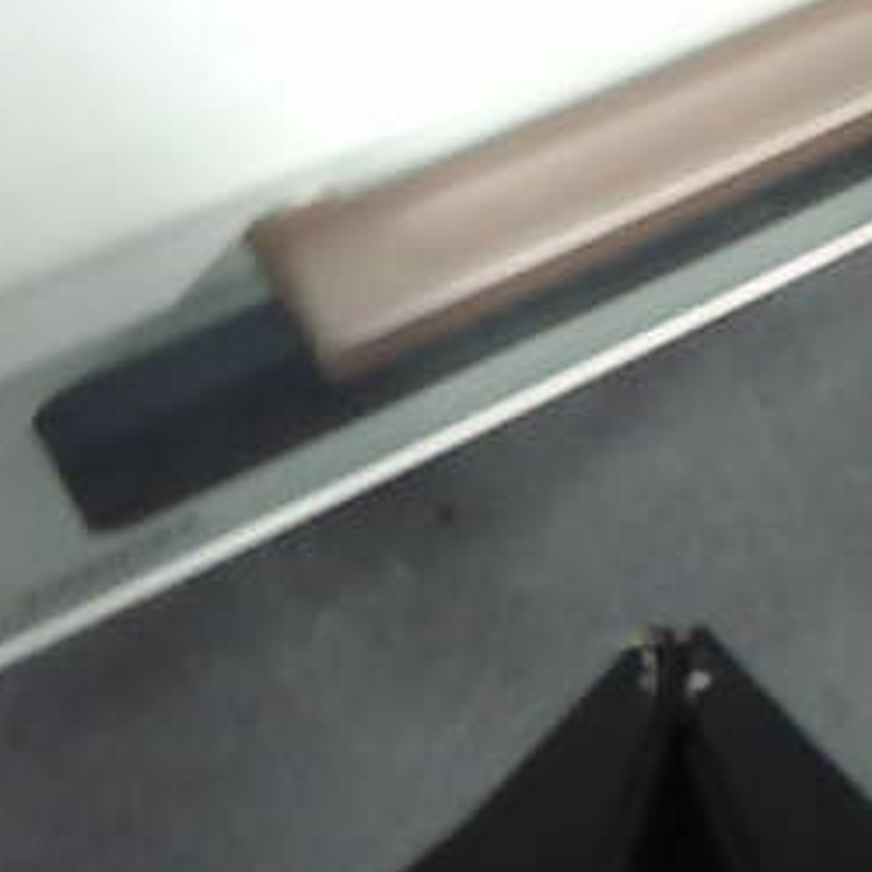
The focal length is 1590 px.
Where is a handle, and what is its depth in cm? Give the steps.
Pixel: (379, 271)
Edges: (607, 97), (663, 233)
Apparent size = √((663 − 607)² + (233 − 97)²) = 147 px
Real size ≈ 2.5 cm
Depth = focal length × real size / apparent size = 1590 × 2.5 / 147 = 27.0 cm
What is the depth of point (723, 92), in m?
0.274
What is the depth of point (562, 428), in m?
0.453
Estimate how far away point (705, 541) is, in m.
0.447
